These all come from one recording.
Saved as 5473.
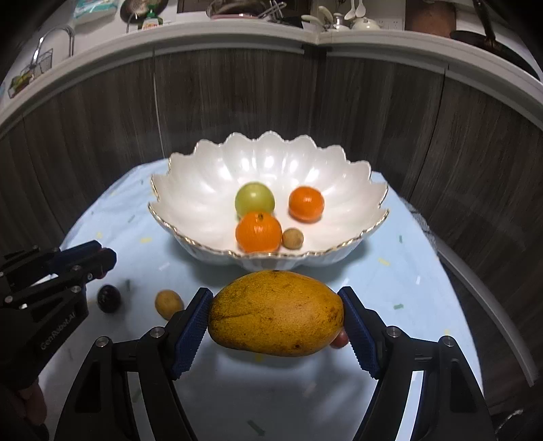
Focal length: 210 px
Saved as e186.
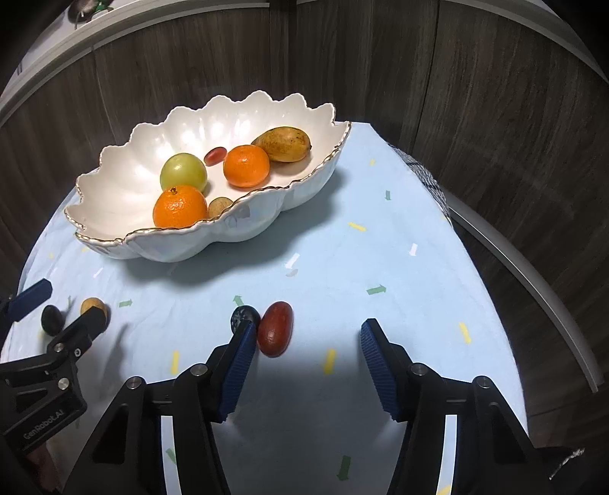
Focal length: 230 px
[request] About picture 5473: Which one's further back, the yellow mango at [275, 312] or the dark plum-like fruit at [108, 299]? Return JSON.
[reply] {"answer": "dark plum-like fruit"}
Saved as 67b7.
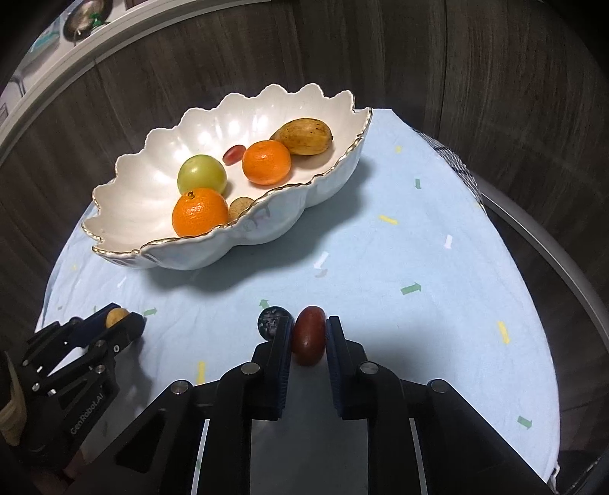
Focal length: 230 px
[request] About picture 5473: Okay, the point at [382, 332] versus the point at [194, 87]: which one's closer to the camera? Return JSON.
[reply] {"answer": "point at [382, 332]"}
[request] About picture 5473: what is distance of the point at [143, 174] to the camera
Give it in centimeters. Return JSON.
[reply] {"answer_cm": 36.0}
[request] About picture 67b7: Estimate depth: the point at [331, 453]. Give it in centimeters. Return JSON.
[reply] {"answer_cm": 9.0}
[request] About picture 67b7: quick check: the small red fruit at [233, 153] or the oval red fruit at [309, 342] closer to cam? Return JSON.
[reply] {"answer": "oval red fruit"}
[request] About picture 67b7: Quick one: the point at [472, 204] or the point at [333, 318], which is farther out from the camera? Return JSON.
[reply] {"answer": "point at [472, 204]"}
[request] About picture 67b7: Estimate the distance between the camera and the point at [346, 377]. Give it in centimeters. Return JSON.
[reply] {"answer_cm": 7.2}
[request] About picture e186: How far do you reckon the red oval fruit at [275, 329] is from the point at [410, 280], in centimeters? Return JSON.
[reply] {"answer_cm": 10.1}
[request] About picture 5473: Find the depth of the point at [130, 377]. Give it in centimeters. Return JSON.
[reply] {"answer_cm": 11.3}
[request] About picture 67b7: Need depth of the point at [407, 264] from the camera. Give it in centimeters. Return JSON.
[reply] {"answer_cm": 14.8}
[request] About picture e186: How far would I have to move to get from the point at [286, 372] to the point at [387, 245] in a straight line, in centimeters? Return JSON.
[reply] {"answer_cm": 12.1}
